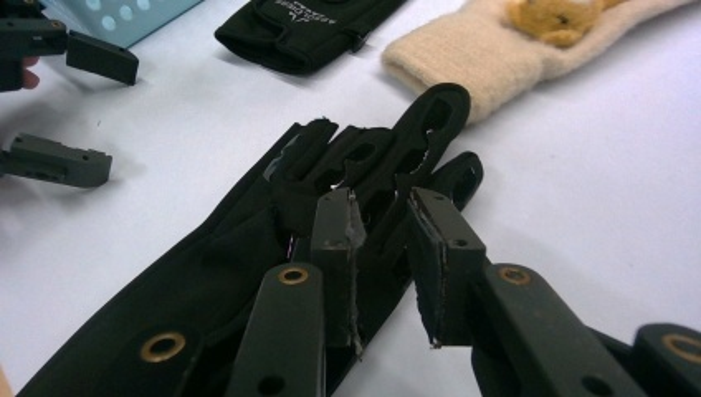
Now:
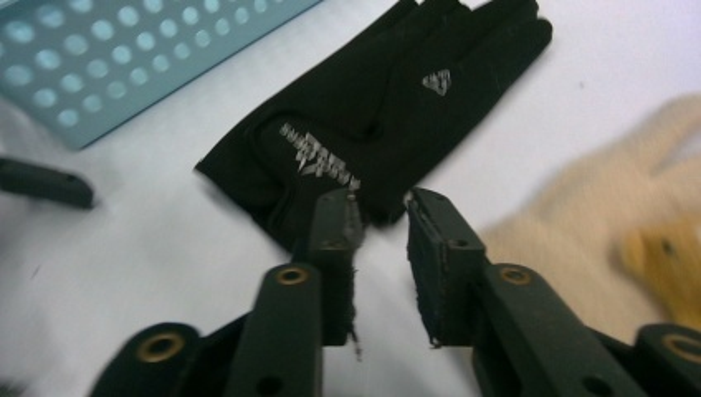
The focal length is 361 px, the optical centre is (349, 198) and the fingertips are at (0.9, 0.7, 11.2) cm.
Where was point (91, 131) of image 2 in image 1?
[126, 39]
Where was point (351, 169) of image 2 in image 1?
[329, 16]
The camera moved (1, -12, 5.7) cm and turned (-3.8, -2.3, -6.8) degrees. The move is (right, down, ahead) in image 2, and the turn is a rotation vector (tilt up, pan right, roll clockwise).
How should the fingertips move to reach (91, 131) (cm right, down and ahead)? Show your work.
In image 1: (126, 39)
Lens distortion: small
With the camera's turn undone = (126, 39) rotated by (3.8, 2.3, 6.8) degrees = (160, -11)
Parallax in y = -11 − 131 = -142 px
Pixels from centre = -11 − 198 = -209 px
Depth = (focal length × move down − pixels from centre × move ahead) ÷ parallax = (361 × (-12) − (-209) × 5.7) ÷ (-142) = (-4332 − (-1191.3)) ÷ (-142) = -3140.7 ÷ (-142) = 22.1 cm
Right of the camera ≈ -16.0 cm
Down from the camera ≈ -4.1 cm
Offset = (right, down, depth) − fingertips = (-16.0, -4.1, 22.1) − (0.9, 0.7, 11.2) = (-16.9, -4.8, 10.9) cm
If I closed now, would that point be between the fingertips? no
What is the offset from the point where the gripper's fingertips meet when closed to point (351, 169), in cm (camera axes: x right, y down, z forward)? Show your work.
In image 1: (329, 16)
Lens distortion: small
With the camera's turn undone = (329, 16) rotated by (3.8, 2.3, 6.8) degrees = (367, -15)
Parallax in y = -15 − 169 = -184 px
Pixels from centre = -15 − 198 = -213 px
Depth = (focal length × move down − pixels from centre × move ahead) ÷ parallax = (361 × (-12) − (-213) × 5.7) ÷ (-184) = (-4332 − (-1214.1)) ÷ (-184) = -3117.9 ÷ (-184) = 16.9 cm
Right of the camera = (x − centre x) × depth ÷ focal length = (351 − 349) × 16.9 ÷ 361 = 0.1 cm
Down from the camera = (y − centre y) × depth ÷ focal length = (169 − 198) × 16.9 ÷ 361 = -1.4 cm
Offset = (right, down, depth) − fingertips = (0.1, -1.4, 16.9) − (0.9, 0.7, 11.2) = (-0.8, -2.1, 5.7) cm
If I closed now, would that point be between the fingertips? no
